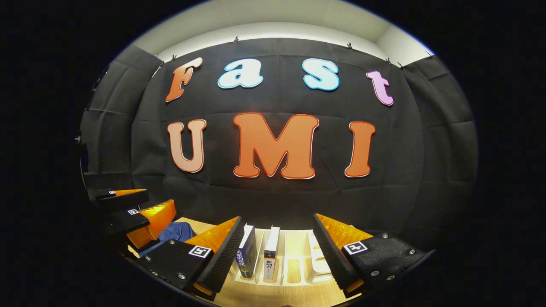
I'd like the distance from the camera to the schoolbag at <174, 232>. [centimeters] Tell me briefly.
Answer: Roughly 37.9 cm.
i need the depth for the point at <200, 206>
[centimeters] Tell me briefly.
Answer: Estimated at 68.5 cm.
Roughly how far is the point at <207, 101> from the white bookshelf rack at <294, 255> in the actual scene in centimeters? Tell me briefly.
Answer: roughly 92.7 cm
At what distance from the camera does the point at <259, 119> appear in centimeters? Tell me briefly.
Answer: The point at <259, 119> sits about 58.3 cm away.
Seen from the camera, which is farther off, the point at <216, 82> or the white bookshelf rack at <294, 255>? Tell me briefly.
Answer: Probably the point at <216, 82>.
